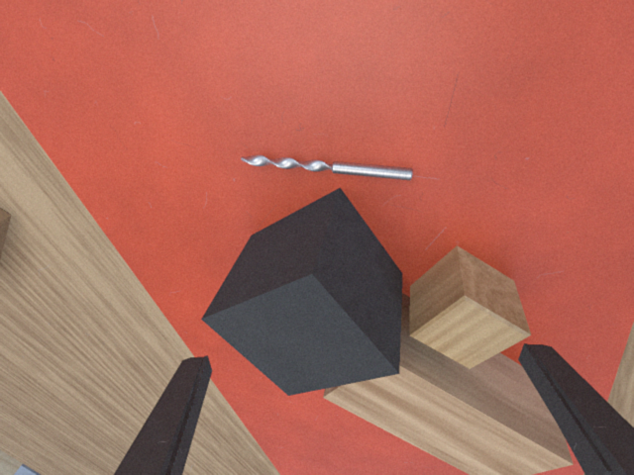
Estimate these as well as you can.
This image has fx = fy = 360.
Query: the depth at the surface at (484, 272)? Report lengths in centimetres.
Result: Approx. 14.0 cm
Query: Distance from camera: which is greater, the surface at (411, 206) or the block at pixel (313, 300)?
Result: The surface at (411, 206)
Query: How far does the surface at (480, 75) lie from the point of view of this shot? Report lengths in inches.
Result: Approx. 4.2 in
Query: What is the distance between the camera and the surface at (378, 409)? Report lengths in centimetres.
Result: Approx. 15.9 cm
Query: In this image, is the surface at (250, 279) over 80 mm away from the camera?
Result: Yes
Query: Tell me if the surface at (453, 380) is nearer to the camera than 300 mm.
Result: Yes
